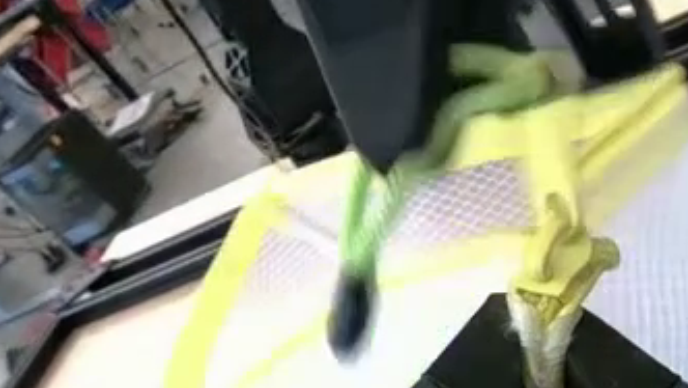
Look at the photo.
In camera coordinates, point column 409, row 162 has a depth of 12 centimetres.
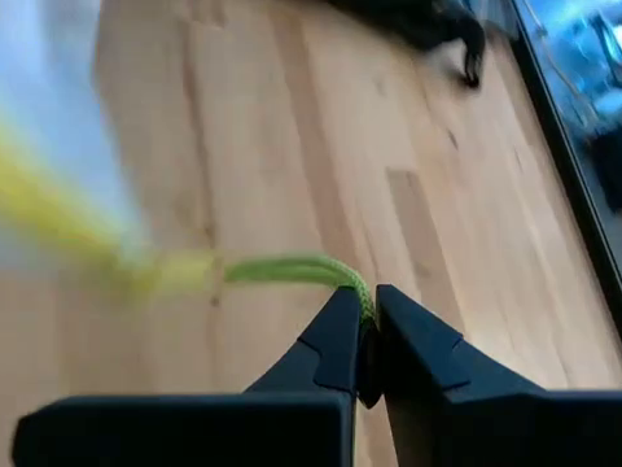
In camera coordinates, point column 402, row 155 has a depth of 41 centimetres.
